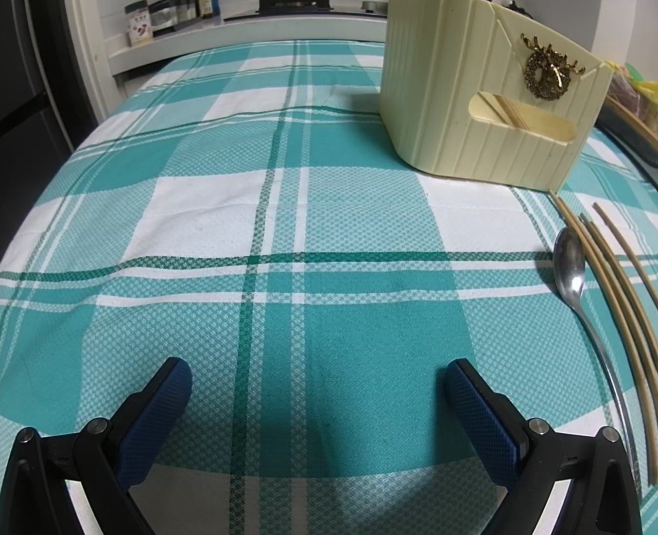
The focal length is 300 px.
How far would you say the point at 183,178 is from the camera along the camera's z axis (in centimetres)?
18.0

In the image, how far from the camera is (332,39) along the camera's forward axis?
459mm

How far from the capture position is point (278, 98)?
265mm

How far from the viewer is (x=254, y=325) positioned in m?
0.120

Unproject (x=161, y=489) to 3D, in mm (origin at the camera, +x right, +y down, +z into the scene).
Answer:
(-61, 82, 75)

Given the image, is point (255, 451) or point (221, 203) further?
point (221, 203)

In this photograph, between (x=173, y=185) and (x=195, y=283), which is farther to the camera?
(x=173, y=185)

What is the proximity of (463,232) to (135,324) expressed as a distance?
176 millimetres

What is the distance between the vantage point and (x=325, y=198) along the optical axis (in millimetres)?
170

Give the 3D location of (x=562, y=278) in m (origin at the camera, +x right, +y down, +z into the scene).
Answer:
(0.129, 0.005, 0.129)

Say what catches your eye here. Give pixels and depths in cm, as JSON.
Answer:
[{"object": "silver spoon", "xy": [569, 265], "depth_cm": 12.7}, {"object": "teal-and-white plaid tablecloth", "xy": [271, 228], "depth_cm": 15.3}, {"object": "cream ribbed holder", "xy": [466, 100], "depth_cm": 14.3}]

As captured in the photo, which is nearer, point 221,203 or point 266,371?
point 266,371

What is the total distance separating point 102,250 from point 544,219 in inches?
11.44

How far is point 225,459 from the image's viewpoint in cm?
8.6

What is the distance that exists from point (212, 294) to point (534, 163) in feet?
0.745

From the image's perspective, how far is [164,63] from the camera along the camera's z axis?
0.451 meters

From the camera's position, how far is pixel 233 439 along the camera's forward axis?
9.1 cm

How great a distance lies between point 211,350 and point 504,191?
8.33 inches
